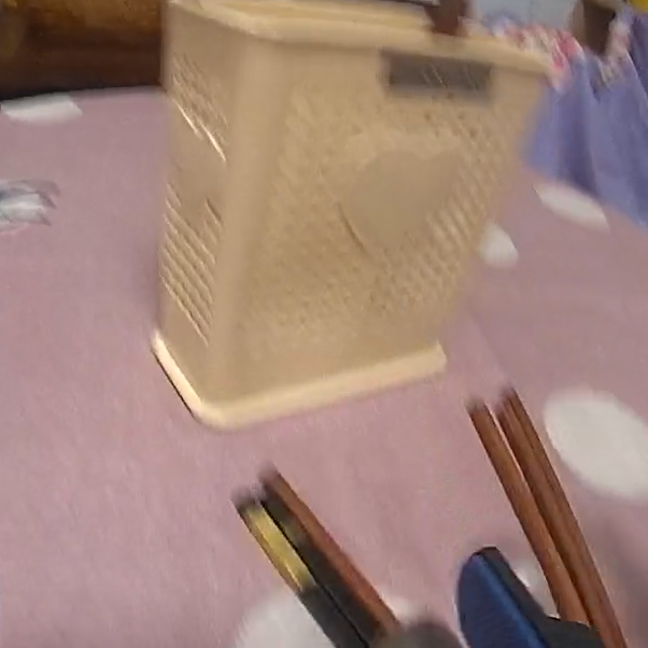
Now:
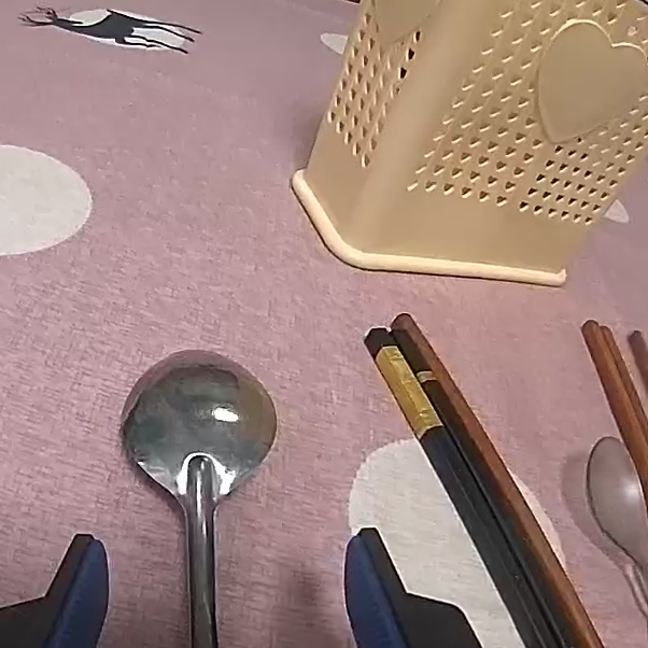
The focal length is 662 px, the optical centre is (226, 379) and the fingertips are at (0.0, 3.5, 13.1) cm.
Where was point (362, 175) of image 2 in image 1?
[202, 343]
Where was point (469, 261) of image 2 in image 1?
[334, 380]
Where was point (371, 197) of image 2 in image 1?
[214, 361]
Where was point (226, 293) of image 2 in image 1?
[101, 495]
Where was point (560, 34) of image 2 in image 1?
[352, 157]
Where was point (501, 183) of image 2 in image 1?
[337, 301]
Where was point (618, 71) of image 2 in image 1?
[428, 162]
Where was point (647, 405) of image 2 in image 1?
[538, 472]
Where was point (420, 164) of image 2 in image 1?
[249, 318]
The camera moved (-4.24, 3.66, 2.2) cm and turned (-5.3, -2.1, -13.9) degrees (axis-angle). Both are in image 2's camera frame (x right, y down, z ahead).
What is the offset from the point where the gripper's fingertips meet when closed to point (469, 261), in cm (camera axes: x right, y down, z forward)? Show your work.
Match in image 1: (334, 380)
Lens distortion: too large to triangulate
Depth ≈ 25.9 cm
Right of the camera ≈ 10.1 cm
Down from the camera ≈ -4.9 cm
From the fingertips = (right, down, depth) - fingertips = (10.1, -4.9, 25.9) - (0.0, 3.5, 13.1) = (10.1, -8.4, 12.8) cm
Would the fingertips close on that exact spot? no
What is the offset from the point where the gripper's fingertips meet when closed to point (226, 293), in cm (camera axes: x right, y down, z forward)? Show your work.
Match in image 1: (101, 495)
Lens distortion: small
Corrected for the turn = (101, 495) rotated by (5.3, 2.1, 13.9) degrees = (110, 403)
Shift in x = 110 - 226 = -116 px
Pixels from centre = 110 - 226 = -116 px
Depth = (focal length · move right - pixels from centre · move ahead) / shift = (662 · (-4.24) - (-116) · 2.2) / (-116) = (-2806.88 - (-255.2)) / (-116) = -2551.68 / (-116) = 22.0 cm
Right of the camera = (x - centre x) · depth / focal length = (226 - 226) · 22.0 / 662 = 0.0 cm
Down from the camera = (y - centre y) · depth / focal length = (293 - 379) · 22.0 / 662 = -2.9 cm
From the fingertips = (right, down, depth) - fingertips = (0.0, -2.9, 22.0) - (0.0, 3.5, 13.1) = (0.0, -6.4, 8.9) cm
Would the fingertips close on that exact spot? no
